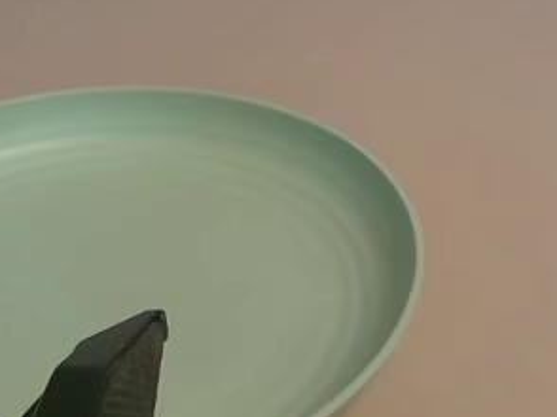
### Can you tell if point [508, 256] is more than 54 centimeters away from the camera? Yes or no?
No.

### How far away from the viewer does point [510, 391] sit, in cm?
19.8

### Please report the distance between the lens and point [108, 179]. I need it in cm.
27.5

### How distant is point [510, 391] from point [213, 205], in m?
0.119

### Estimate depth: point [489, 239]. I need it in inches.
9.9

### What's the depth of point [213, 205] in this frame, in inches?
10.3

